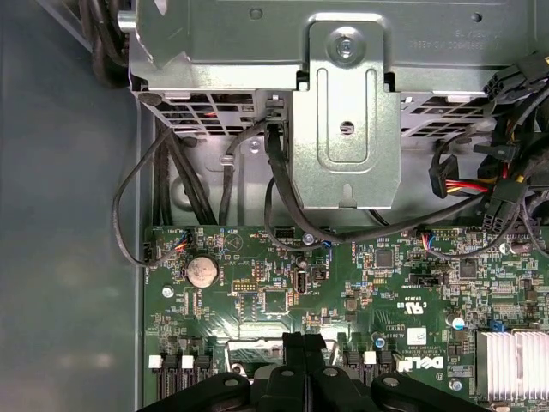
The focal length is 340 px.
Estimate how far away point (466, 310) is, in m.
0.23
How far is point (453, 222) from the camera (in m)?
0.24
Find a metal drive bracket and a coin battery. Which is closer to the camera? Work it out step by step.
Metal drive bracket: at (347, 129), depth ≈ 15.1 cm
Coin battery: at (202, 269), depth ≈ 22.2 cm
Comparison: 15.1 < 22.2
Closer: metal drive bracket
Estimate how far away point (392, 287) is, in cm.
23.0
